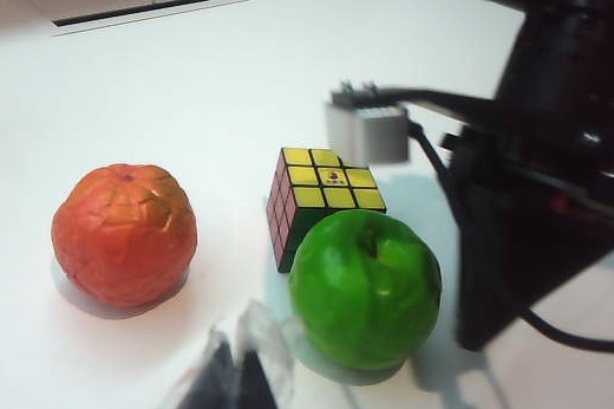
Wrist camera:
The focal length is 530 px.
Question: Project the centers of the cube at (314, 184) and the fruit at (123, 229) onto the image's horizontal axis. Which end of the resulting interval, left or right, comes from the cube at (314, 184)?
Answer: right

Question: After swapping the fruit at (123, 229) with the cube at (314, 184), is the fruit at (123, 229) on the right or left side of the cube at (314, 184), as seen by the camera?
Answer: right

